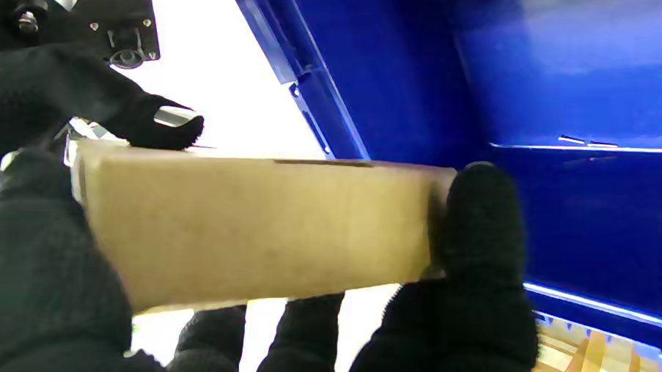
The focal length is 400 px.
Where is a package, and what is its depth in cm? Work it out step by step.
Position in the image: (224, 229)
Edge pixels: (254, 298), (265, 159)
Apparent span = sqrt((265 - 254)^2 + (298 - 159)^2) = 139 px
Actual span ≈ 3.3 cm
Depth = focal length * actual span / apparent span = 400 * 3.3 / 139 = 9.5 cm
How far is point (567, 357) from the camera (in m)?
0.556
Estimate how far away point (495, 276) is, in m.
0.105
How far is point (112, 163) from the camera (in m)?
0.081
